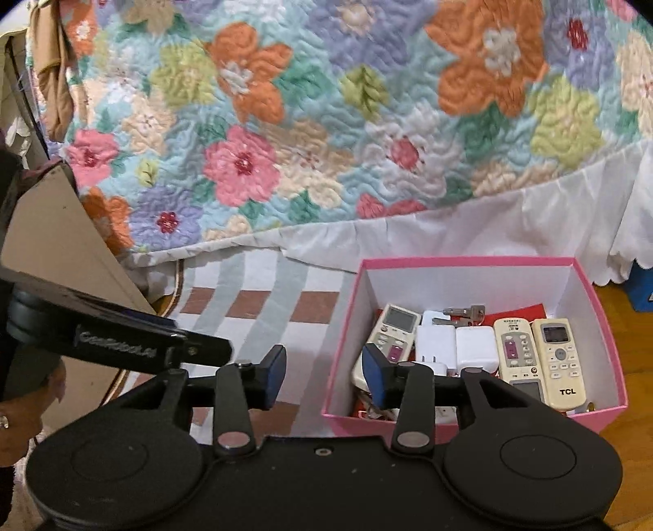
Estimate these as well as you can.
If I'm looking through this camera, how far away is the surface at <343, 94> (m)? -> The camera is 0.315 m from the surface at <343, 94>.
Which one is more in the foreground, the surface at <460, 274> or the surface at <261, 244>? -> It looks like the surface at <460, 274> is nearer.
How much farther away does the surface at <290, 181> sit than the surface at <489, 238> (m)? -> by 0.083 m
How far does the surface at <306, 38> lie from the point of view of this shot (m)? -> Looks like 0.286 m.
More than 0.02 m between the camera and the surface at <473, 494>? True or false? -> true
How far are the surface at <343, 94> and the surface at <460, 274> from each other (m)? -> Around 0.262 m.
